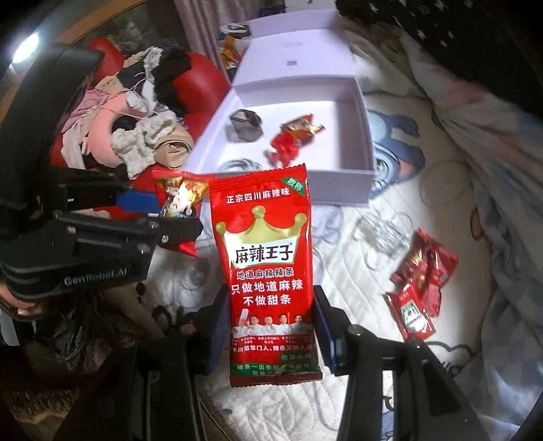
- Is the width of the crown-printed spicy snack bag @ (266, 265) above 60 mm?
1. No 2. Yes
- 1.
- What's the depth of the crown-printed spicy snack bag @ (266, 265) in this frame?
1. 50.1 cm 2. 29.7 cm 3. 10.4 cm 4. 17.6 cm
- 3.
